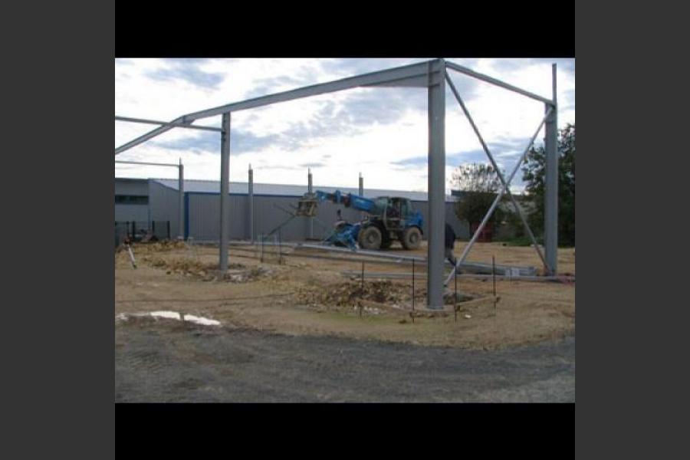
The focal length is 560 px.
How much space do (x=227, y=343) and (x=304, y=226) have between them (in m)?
29.5

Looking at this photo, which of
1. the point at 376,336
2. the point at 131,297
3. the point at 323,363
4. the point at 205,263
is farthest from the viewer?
the point at 205,263

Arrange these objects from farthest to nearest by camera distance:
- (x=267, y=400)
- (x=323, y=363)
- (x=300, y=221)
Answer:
(x=300, y=221) → (x=323, y=363) → (x=267, y=400)

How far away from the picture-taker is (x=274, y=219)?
37.2 metres

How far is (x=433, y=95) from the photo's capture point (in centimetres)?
1035

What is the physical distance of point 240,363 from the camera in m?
7.23

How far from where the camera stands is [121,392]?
6.10 metres

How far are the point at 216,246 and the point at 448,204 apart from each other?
21361mm

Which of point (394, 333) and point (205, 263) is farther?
point (205, 263)

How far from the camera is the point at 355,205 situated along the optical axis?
2477cm

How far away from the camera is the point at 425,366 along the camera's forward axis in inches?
277

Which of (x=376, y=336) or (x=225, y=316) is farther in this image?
(x=225, y=316)

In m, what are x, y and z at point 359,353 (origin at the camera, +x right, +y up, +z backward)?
(0.20, -1.68, -7.70)

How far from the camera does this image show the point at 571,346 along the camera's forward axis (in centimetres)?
812

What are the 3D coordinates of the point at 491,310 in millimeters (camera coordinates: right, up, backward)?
(2784, -1534, -10680)

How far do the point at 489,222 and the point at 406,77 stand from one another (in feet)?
104

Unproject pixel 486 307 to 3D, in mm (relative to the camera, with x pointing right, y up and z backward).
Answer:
(2777, -1513, -11055)

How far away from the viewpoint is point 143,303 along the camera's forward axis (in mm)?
11648

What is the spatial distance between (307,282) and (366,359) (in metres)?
7.90

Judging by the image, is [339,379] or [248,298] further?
[248,298]

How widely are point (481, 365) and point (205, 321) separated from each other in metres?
5.02

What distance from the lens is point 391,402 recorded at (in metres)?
5.74

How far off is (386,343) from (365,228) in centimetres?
1684
